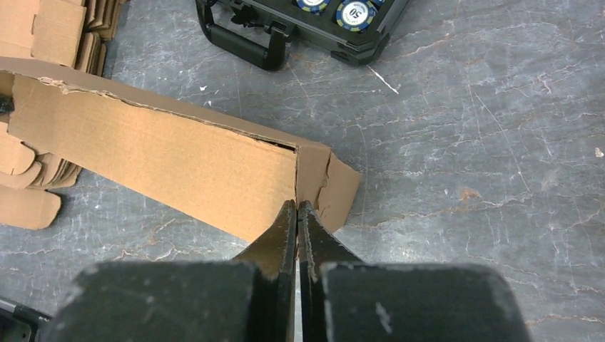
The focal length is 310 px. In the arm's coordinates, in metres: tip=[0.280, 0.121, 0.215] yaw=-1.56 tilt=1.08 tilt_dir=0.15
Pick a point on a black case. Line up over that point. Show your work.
Black case: at (278, 16)
Where the gripper would land: (342, 216)
Gap right in the picture ≈ -0.061 m
Gap up in the picture ≈ 0.219 m
Picture right, in the arm's axes = (cos(yaw), sin(yaw)) = (cos(-1.56), sin(-1.56)) = (0.011, -1.000)
Picture up, in the arm's axes = (-sin(yaw), cos(yaw)) = (1.000, 0.011)
Move = gap right × picture right + gap up × picture up = -0.061 × (0.011, -1.000) + 0.219 × (1.000, 0.011) = (0.218, 0.063) m
New position = tip + move = (0.280, 0.121) + (0.218, 0.063) = (0.498, 0.184) m
Distance to move = √(0.218² + 0.063²) = 0.227 m
Lined up before moving (within 0.02 m)? 0.227 ≥ 0.02, so no
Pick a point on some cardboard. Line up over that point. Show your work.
Cardboard: at (221, 167)
Where the gripper would land: (342, 216)
Gap right in the picture ≈ -0.050 m
Gap up in the picture ≈ 0.025 m
Picture right, in the arm's axes = (cos(yaw), sin(yaw)) = (cos(-1.56), sin(-1.56)) = (0.011, -1.000)
Picture up, in the arm's axes = (-sin(yaw), cos(yaw)) = (1.000, 0.011)
Move = gap right × picture right + gap up × picture up = -0.050 × (0.011, -1.000) + 0.025 × (1.000, 0.011) = (0.024, 0.050) m
New position = tip + move = (0.280, 0.121) + (0.024, 0.050) = (0.304, 0.171) m
Distance to move = √(0.024² + 0.050²) = 0.055 m
Lined up before moving (within 0.02 m)? 0.055 ≥ 0.02, so no
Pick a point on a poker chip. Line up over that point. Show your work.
Poker chip: at (349, 16)
Where the gripper would land: (342, 216)
Gap right in the picture ≈ 0.016 m
Gap up in the picture ≈ 0.209 m
Picture right, in the arm's axes = (cos(yaw), sin(yaw)) = (cos(-1.56), sin(-1.56)) = (0.011, -1.000)
Picture up, in the arm's axes = (-sin(yaw), cos(yaw)) = (1.000, 0.011)
Move = gap right × picture right + gap up × picture up = 0.016 × (0.011, -1.000) + 0.209 × (1.000, 0.011) = (0.209, -0.014) m
New position = tip + move = (0.280, 0.121) + (0.209, -0.014) = (0.489, 0.107) m
Distance to move = √(0.209² + (-0.014)²) = 0.209 m
Lined up before moving (within 0.02 m)? 0.209 ≥ 0.02, so no
